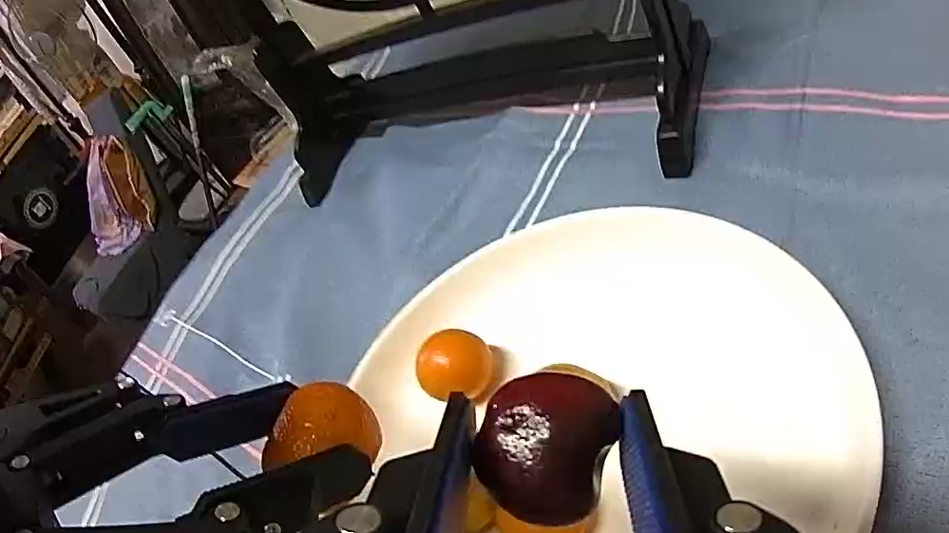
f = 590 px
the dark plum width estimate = 2.3 centimeters
